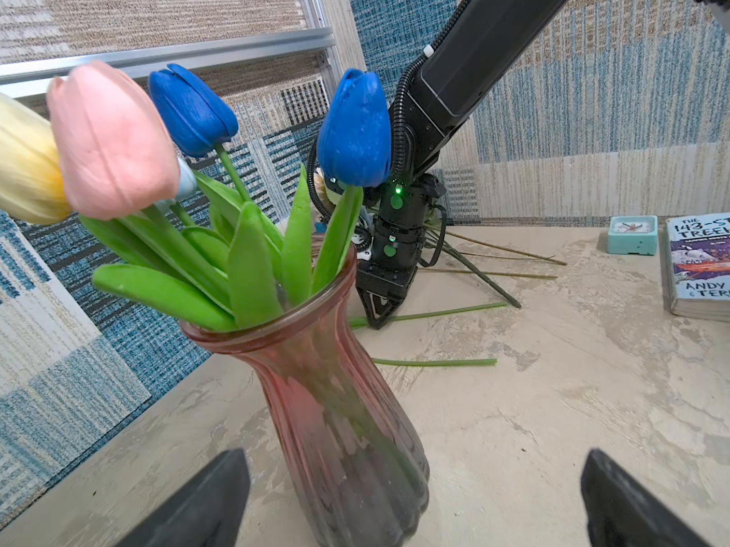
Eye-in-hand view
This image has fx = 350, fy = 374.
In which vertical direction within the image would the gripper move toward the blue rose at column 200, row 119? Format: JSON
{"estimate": "up"}

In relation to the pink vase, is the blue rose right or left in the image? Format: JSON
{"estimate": "left"}

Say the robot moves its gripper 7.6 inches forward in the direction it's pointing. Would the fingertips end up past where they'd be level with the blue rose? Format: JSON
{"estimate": true}

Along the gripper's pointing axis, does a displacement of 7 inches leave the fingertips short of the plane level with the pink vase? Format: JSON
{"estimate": false}

